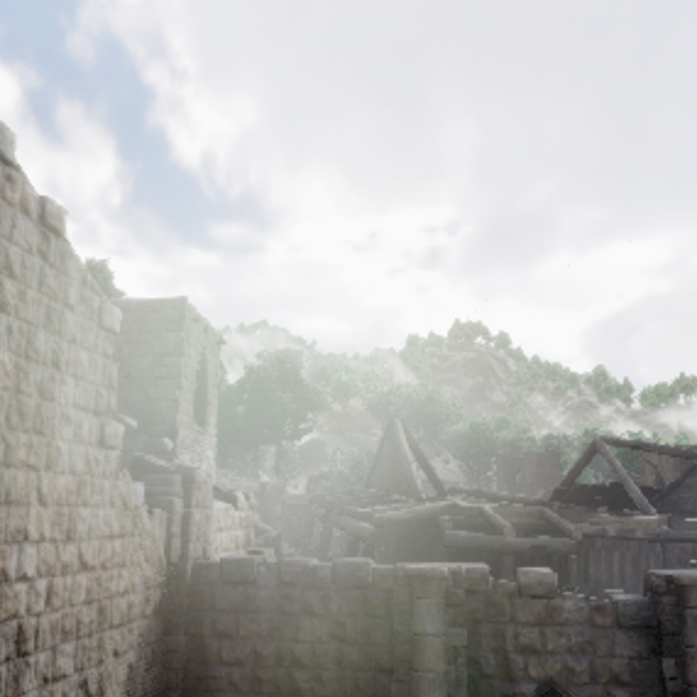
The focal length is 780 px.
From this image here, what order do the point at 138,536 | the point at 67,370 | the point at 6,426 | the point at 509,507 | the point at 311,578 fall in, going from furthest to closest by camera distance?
the point at 509,507 → the point at 311,578 → the point at 138,536 → the point at 67,370 → the point at 6,426

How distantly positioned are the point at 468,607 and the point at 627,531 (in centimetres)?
1674

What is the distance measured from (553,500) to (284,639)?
84.2 feet

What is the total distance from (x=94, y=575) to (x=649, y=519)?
913 inches

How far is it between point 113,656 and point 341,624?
13.9 feet

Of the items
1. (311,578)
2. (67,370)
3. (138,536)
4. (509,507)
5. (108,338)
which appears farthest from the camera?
(509,507)

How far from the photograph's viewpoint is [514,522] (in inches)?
1122

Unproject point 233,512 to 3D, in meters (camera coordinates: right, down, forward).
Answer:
(-2.86, 4.01, 19.42)

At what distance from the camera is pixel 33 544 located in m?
10.5

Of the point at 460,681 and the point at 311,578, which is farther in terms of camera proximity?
the point at 311,578

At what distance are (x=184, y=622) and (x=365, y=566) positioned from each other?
3657 mm

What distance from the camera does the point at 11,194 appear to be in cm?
1003

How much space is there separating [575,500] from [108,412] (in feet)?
98.7

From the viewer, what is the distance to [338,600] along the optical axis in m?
15.1

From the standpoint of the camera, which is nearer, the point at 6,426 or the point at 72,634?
the point at 6,426

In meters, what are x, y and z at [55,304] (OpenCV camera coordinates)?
(-4.24, -0.65, 11.15)

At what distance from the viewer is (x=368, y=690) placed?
14698mm

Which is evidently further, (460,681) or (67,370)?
(460,681)

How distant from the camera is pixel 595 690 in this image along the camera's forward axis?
14.1 metres

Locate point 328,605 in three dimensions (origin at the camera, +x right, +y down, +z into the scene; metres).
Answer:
(-0.40, 4.85, 15.10)

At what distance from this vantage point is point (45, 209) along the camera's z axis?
10.8m

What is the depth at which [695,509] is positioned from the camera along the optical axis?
3521 centimetres

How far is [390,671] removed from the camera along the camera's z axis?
1472cm
